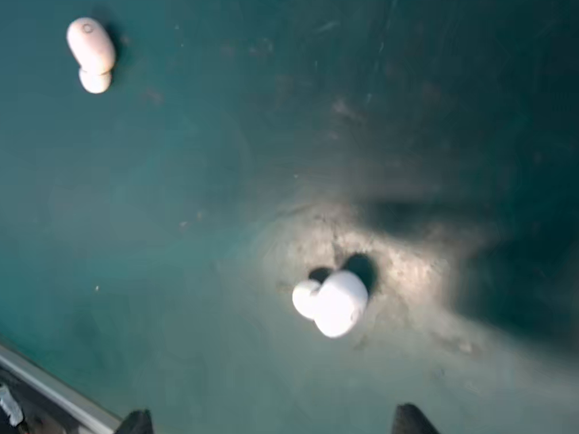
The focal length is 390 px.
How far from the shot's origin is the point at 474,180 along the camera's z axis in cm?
10.8

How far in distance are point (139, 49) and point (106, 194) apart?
2.91 inches

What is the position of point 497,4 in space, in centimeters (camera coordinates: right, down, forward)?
(4.9, -4.7, 9.4)

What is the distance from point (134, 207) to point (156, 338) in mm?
70

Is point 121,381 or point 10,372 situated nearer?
point 121,381

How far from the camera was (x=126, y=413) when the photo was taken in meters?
0.252

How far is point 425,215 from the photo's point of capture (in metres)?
0.118

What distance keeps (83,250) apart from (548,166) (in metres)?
0.222

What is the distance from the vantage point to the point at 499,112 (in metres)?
0.101

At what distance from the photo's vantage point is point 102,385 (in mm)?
258

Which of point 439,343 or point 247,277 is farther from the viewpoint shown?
point 247,277

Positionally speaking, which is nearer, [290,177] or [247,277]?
[290,177]

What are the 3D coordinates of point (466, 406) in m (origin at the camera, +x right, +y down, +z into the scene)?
(0.056, 0.056, 0.130)

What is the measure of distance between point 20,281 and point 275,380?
0.735ft

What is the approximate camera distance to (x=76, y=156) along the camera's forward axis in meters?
0.196

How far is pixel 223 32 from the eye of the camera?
0.433ft

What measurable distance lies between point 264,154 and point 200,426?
151mm

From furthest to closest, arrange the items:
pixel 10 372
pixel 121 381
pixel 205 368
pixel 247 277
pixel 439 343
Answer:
1. pixel 10 372
2. pixel 121 381
3. pixel 205 368
4. pixel 247 277
5. pixel 439 343

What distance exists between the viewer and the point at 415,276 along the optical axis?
0.125m

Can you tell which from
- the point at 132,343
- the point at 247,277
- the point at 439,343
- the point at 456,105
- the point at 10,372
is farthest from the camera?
the point at 10,372

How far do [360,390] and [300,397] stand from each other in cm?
2.9

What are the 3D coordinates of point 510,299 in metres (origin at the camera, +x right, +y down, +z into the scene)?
(0.061, 0.021, 0.113)

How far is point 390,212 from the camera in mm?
123
